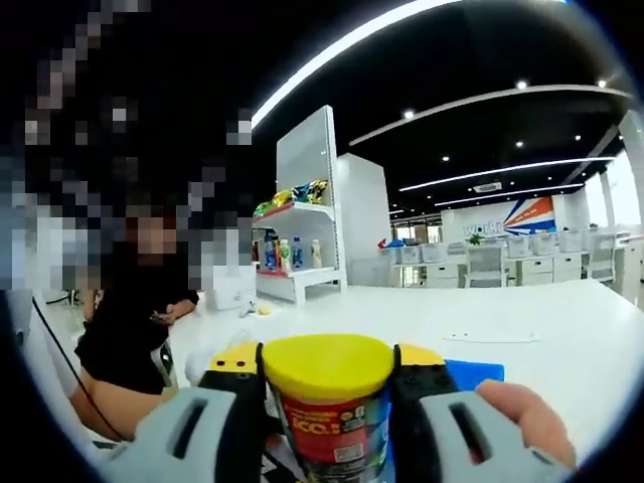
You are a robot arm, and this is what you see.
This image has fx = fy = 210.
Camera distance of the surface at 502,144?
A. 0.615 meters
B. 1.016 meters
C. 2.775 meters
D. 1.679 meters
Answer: C
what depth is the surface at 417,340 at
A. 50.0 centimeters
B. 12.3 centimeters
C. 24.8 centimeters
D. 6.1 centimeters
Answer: A
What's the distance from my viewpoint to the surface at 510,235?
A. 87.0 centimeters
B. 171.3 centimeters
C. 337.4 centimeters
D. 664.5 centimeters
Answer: B
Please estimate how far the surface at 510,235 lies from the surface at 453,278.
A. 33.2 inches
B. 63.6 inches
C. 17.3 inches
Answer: A
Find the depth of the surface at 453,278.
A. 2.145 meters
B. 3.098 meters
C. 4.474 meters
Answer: A
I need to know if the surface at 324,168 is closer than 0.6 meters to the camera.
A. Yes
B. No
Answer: B
